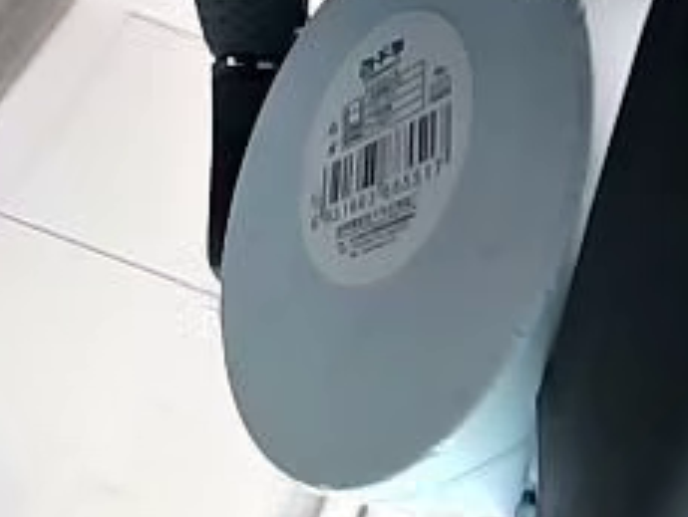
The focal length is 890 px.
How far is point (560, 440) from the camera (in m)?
0.07
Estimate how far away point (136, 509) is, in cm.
119.1
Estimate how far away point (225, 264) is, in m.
0.12
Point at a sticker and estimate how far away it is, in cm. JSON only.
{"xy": [387, 147], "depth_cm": 9.3}
